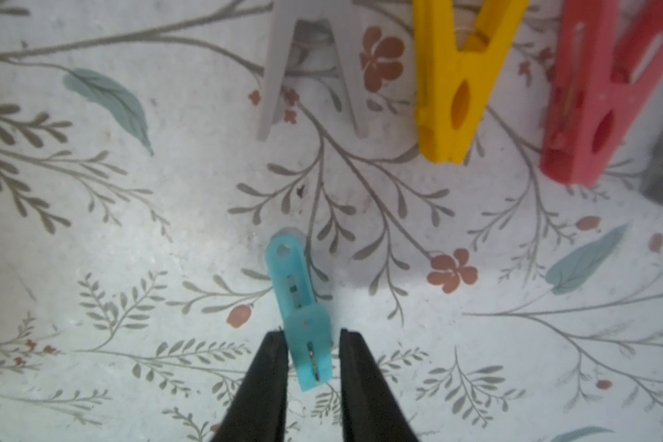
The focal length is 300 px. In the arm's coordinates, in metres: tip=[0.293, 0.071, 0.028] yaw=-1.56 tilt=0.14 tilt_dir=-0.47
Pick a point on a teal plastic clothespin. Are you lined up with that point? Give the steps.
Teal plastic clothespin: pixel (305, 337)
Spot straight below the gripper: (313, 343)
Gap right in the image ≈ -0.003 m
Gap up in the image ≈ 0.002 m
Image right, in the arm's axes = (cos(yaw), sin(yaw)) = (cos(-1.56), sin(-1.56)) = (0.011, -1.000)
Image up, in the arm's axes = (-sin(yaw), cos(yaw)) = (1.000, 0.011)
Move = gap right · image right + gap up · image up = -0.003 · (0.011, -1.000) + 0.002 · (1.000, 0.011) = (0.002, 0.003) m
Goal = tip + move = (0.293, 0.071) + (0.002, 0.003) = (0.295, 0.074) m
Length of the move = √(0.002² + 0.003²) = 0.004 m
Lined up (within 0.02 m)? 0.004 < 0.02, so yes
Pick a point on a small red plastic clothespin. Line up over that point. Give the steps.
Small red plastic clothespin: pixel (607, 74)
Spot straight below the gripper: (313, 343)
Gap right in the image ≈ 0.076 m
Gap up in the image ≈ 0.077 m
Image right, in the arm's axes = (cos(yaw), sin(yaw)) = (cos(-1.56), sin(-1.56)) = (0.011, -1.000)
Image up, in the arm's axes = (-sin(yaw), cos(yaw)) = (1.000, 0.011)
Move = gap right · image right + gap up · image up = 0.076 · (0.011, -1.000) + 0.077 · (1.000, 0.011) = (0.078, -0.075) m
Goal = tip + move = (0.293, 0.071) + (0.078, -0.075) = (0.371, -0.004) m
Length of the move = √(0.078² + (-0.075)²) = 0.108 m
Lined up before the move (within 0.02 m)? 0.108 ≥ 0.02, so no
